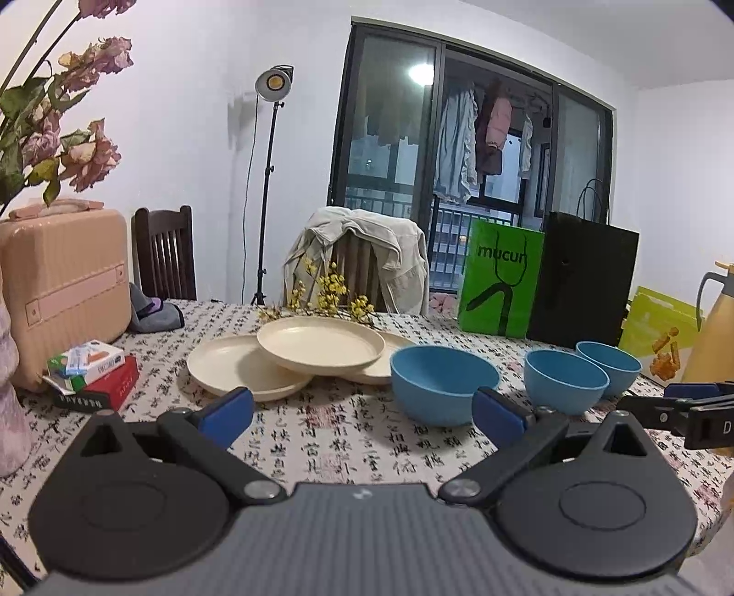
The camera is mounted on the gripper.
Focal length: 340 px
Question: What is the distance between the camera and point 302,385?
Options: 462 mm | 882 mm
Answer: 462 mm

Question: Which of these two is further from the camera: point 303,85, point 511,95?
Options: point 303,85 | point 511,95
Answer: point 511,95

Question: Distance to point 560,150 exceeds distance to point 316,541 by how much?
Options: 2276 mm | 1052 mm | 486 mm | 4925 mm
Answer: 2276 mm

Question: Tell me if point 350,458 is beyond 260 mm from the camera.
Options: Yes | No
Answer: Yes

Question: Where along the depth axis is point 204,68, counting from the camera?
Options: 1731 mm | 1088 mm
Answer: 1088 mm

